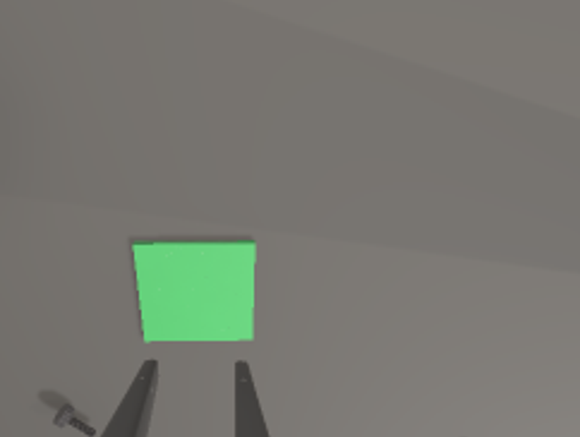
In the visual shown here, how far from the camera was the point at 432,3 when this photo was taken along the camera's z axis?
206mm

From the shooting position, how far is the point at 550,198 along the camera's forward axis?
25.2cm

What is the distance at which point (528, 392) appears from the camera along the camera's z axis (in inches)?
12.17

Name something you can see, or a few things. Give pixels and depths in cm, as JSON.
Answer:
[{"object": "bolt", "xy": [70, 418], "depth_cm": 25.1}, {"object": "tile", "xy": [195, 289], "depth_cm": 23.8}]

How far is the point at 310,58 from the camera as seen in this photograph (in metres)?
0.206

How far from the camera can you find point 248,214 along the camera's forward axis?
9.03 inches
